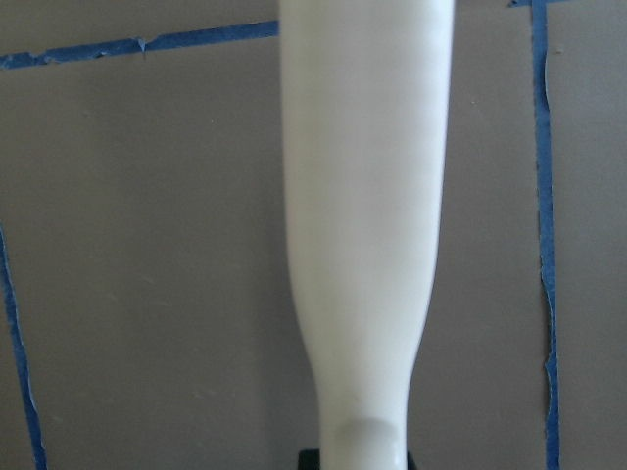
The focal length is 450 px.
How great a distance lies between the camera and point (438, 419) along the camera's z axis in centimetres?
34.4

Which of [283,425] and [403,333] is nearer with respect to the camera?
[403,333]

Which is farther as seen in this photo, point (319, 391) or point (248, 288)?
point (248, 288)

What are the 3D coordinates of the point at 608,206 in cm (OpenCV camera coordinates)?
(20.8, -1.9, 31.9)

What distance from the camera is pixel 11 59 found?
31.7 centimetres

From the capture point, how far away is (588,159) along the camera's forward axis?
31.5 centimetres

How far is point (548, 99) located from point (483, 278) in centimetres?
13.2

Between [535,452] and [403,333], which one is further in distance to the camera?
[535,452]

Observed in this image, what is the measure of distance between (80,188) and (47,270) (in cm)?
6.8

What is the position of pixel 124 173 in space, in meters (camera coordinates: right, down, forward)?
(-0.136, -0.043, 0.325)

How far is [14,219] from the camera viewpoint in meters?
0.332

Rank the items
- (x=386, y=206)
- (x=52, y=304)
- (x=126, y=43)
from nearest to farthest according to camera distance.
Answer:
(x=386, y=206) < (x=126, y=43) < (x=52, y=304)

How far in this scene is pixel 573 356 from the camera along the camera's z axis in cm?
33.4

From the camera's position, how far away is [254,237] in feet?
1.078

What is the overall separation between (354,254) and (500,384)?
287 millimetres

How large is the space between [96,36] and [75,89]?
3.9cm

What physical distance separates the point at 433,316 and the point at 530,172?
0.123 m

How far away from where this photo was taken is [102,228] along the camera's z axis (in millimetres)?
331

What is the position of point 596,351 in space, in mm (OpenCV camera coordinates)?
(208, 87, 333)

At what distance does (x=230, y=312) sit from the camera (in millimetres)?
337

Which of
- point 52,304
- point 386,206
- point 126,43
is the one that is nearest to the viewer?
point 386,206

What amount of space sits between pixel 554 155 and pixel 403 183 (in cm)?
25.9

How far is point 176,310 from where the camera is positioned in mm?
338
